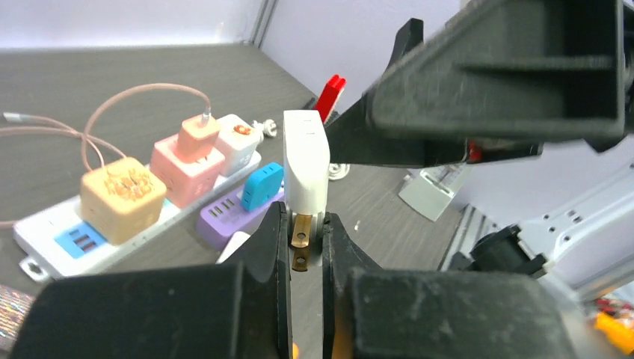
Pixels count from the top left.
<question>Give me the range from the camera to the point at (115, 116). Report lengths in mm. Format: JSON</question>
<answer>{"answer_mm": 482}</answer>
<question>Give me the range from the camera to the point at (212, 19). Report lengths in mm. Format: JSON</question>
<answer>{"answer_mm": 768}</answer>
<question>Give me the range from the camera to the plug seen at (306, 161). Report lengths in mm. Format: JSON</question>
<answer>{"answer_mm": 120}</answer>
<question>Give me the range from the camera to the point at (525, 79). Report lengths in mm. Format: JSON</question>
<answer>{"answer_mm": 111}</answer>
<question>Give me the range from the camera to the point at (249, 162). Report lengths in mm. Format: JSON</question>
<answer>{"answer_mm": 480}</answer>
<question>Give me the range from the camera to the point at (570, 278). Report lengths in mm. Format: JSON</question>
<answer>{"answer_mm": 698}</answer>
